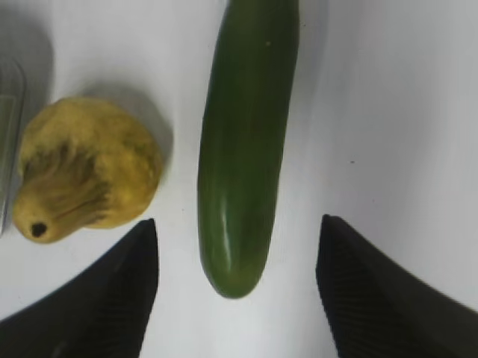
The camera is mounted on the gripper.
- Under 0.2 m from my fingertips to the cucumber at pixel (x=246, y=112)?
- Yep
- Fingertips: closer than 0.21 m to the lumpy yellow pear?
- Yep
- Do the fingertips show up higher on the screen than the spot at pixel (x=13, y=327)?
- Yep
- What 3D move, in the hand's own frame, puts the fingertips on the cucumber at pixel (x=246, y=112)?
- Right 0.006 m, up 0.023 m, forward 0.075 m
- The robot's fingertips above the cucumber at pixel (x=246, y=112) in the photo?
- Nope
